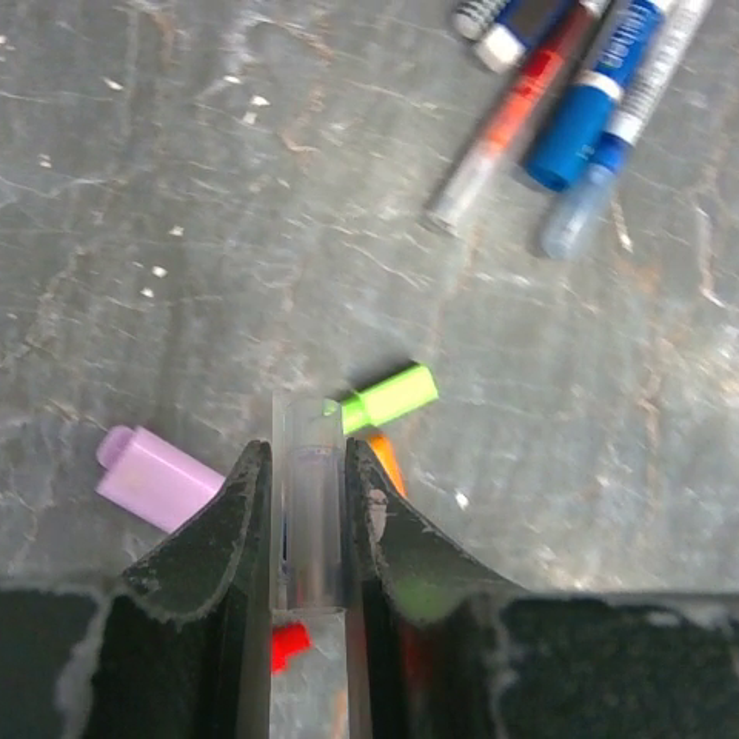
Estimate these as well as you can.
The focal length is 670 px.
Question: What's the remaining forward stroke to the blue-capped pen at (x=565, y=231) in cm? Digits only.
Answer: 10.0

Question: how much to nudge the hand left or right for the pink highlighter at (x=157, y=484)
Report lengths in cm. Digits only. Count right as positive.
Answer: -4.6

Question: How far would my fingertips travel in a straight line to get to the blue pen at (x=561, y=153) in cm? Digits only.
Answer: 13.7

